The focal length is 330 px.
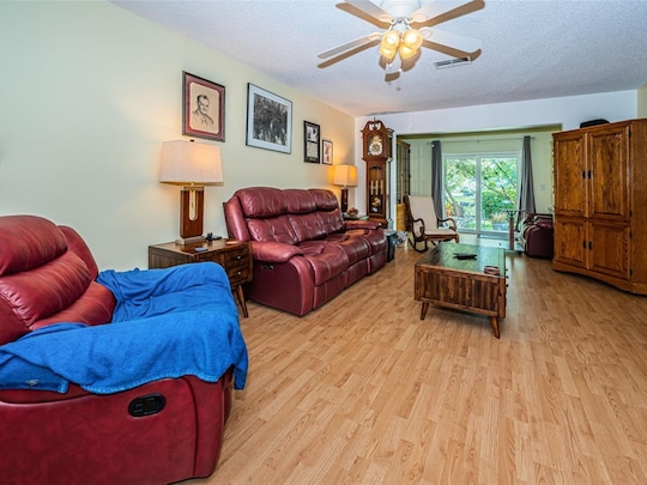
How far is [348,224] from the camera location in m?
4.70

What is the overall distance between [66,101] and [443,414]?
2873mm

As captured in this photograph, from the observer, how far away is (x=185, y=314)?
1154 millimetres

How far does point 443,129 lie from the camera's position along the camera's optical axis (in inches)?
206

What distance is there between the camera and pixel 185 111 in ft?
9.48

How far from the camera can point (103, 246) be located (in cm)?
241

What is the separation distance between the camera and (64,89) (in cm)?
214

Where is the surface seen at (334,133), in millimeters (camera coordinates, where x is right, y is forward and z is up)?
(182, 5220, 1716)

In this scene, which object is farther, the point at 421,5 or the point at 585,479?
the point at 421,5

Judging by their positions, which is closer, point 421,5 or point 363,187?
point 421,5

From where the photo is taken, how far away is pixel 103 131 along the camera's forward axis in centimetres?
236

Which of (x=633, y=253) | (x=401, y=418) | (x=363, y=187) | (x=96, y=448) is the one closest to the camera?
(x=96, y=448)

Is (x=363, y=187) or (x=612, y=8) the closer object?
(x=612, y=8)

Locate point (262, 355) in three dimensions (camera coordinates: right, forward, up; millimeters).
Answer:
(-398, 2199, -742)

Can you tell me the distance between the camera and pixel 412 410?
1.63 metres

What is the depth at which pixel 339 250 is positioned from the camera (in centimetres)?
323

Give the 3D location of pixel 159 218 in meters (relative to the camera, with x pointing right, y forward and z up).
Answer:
(-1.36, 2.81, 0.20)

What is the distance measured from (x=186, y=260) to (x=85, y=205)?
0.75 m

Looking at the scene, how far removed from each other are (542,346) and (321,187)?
352cm

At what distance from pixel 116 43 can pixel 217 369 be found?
2505 millimetres

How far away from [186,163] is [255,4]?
120 cm

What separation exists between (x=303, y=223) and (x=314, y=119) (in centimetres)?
169

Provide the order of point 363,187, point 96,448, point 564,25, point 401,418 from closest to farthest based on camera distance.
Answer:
point 96,448, point 401,418, point 564,25, point 363,187
